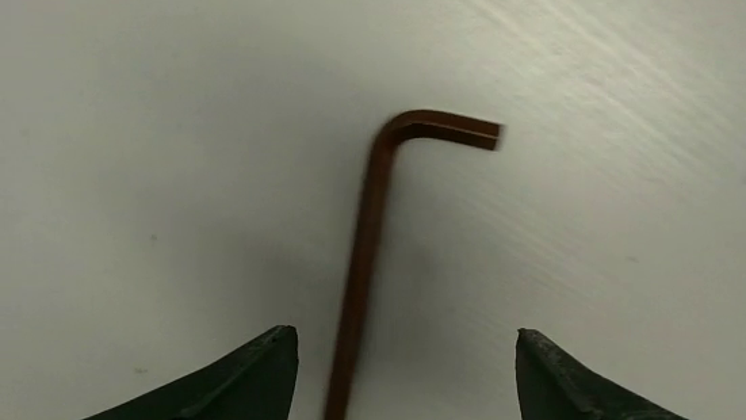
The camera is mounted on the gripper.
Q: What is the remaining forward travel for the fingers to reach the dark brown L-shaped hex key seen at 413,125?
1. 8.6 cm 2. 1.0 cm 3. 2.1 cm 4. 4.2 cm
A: 1
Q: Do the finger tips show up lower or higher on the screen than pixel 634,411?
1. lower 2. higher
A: 2
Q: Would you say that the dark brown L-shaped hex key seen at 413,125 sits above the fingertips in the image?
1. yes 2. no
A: 1
